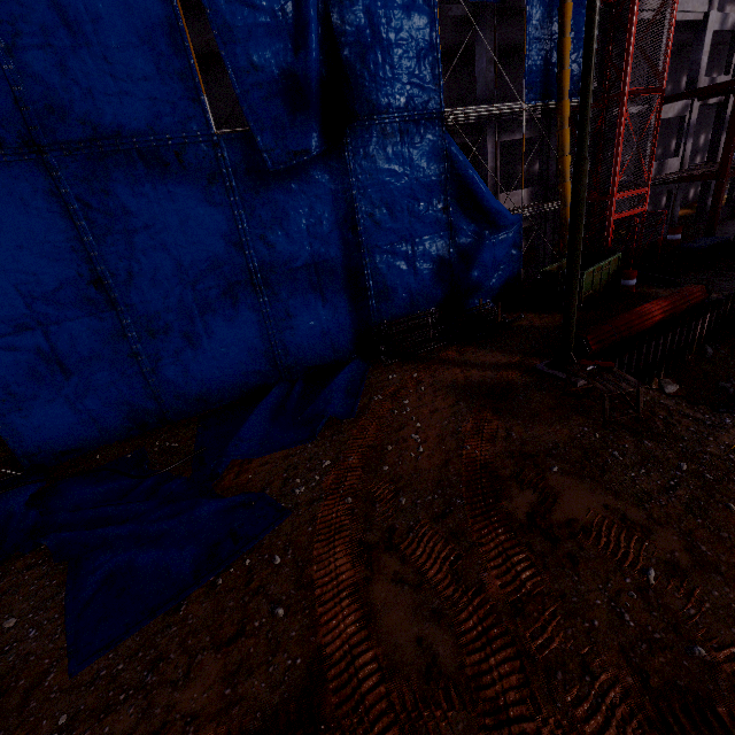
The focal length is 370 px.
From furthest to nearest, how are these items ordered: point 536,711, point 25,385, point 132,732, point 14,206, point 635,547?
point 25,385, point 14,206, point 635,547, point 132,732, point 536,711

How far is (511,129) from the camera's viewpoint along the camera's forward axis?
55.4 feet

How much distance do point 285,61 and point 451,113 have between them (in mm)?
6229

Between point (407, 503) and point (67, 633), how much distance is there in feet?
20.6

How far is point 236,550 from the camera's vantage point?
720 centimetres

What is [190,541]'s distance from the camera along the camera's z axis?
7.50m

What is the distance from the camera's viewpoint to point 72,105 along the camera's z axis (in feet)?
29.2

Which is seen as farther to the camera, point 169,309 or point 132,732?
point 169,309

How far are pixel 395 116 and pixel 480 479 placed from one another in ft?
39.1

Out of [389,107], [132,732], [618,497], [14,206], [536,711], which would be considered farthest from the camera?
[389,107]

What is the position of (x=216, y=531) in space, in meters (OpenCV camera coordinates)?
(-3.15, 3.41, 7.66)

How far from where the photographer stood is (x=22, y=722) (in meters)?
5.15

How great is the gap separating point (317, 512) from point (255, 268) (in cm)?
800

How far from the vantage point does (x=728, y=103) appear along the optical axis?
2330 cm

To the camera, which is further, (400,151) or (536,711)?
(400,151)

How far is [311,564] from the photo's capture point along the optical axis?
6.64 metres

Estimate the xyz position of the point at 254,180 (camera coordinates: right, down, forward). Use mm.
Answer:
(-3434, -5665, 11156)

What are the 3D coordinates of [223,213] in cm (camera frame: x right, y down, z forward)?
(-434, -465, 1105)

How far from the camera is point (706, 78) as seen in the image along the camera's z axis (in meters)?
21.8

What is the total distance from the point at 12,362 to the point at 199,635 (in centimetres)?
916

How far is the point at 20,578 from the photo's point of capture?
746 cm

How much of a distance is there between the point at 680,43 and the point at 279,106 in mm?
30684

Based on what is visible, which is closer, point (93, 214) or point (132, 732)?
point (132, 732)
